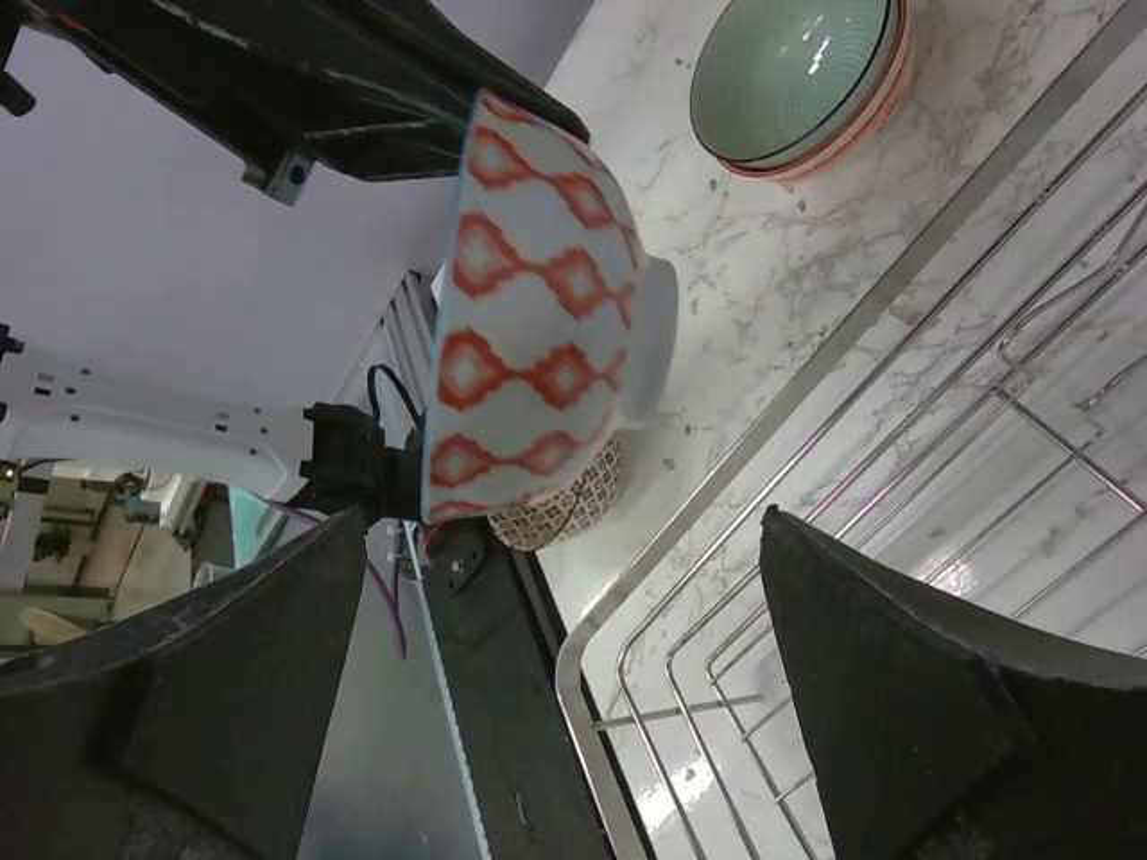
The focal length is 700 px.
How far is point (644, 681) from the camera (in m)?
0.427
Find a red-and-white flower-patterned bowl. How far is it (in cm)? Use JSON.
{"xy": [560, 309], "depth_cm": 14.9}
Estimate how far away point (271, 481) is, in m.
0.517
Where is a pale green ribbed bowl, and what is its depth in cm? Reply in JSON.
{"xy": [785, 70], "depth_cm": 39.1}
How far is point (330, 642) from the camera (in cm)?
12.8
